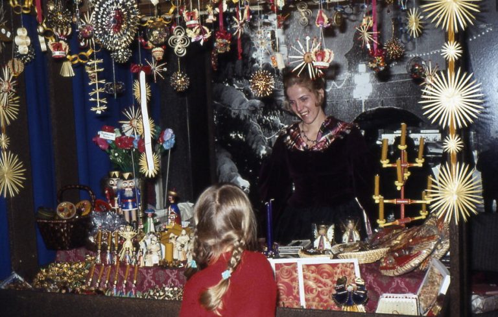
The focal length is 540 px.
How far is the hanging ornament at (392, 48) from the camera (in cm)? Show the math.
Edge pixels: (393, 38), (393, 60)
Physical size: about 12.1 cm
Apparent size = 60 - 38 = 22 px
Distance from the camera = focal length * physical size / apparent size = 540 * 12.1 / 22 = 297.0 cm
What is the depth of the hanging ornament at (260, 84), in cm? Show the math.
Edge pixels: (261, 68), (261, 97)
Physical size: about 15.5 cm
Apparent size = 97 - 68 = 29 px
Distance from the camera = focal length * physical size / apparent size = 540 * 15.5 / 29 = 288.6 cm
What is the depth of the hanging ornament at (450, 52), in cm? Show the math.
Edge pixels: (440, 51), (462, 51)
Physical size: about 7.9 cm
Apparent size = 462 - 440 = 22 px
Distance from the camera = focal length * physical size / apparent size = 540 * 7.9 / 22 = 193.9 cm
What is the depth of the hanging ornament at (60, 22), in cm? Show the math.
Edge pixels: (59, 0), (59, 39)
Physical size: about 20.9 cm
Apparent size = 39 - 0 = 39 px
Distance from the camera = focal length * physical size / apparent size = 540 * 20.9 / 39 = 289.4 cm
